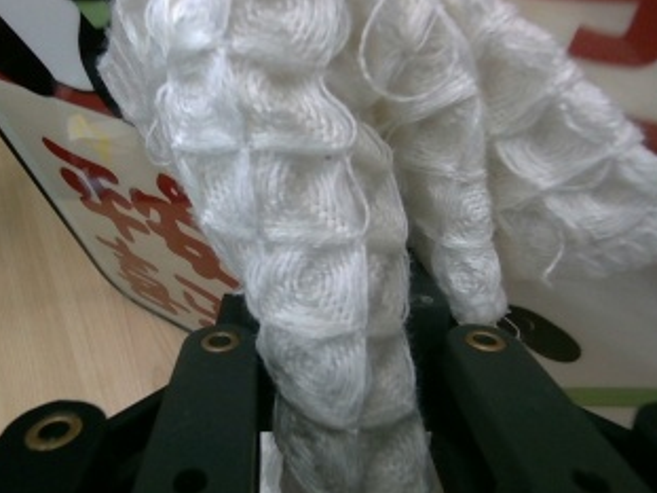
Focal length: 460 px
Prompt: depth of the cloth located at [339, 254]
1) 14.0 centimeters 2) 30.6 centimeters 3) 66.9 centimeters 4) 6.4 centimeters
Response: 4

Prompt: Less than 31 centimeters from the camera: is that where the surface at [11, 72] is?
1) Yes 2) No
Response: 1

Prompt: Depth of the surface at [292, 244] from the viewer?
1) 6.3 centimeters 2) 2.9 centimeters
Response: 1

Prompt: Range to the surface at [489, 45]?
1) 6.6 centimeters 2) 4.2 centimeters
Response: 1

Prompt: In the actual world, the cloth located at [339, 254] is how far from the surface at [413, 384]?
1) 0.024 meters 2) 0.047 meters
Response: 1

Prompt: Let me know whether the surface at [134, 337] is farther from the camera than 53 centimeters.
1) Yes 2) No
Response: 2

